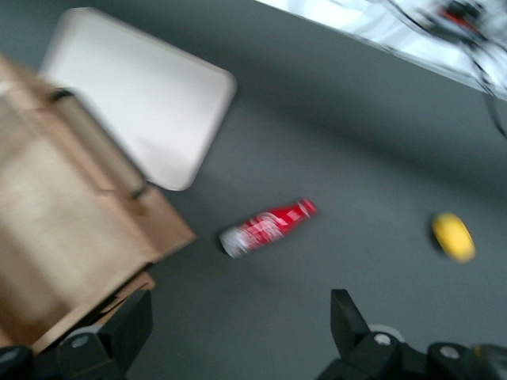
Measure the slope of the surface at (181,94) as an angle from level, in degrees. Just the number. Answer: 1
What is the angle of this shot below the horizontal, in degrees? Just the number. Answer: 87
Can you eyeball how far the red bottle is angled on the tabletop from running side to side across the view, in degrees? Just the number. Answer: 27
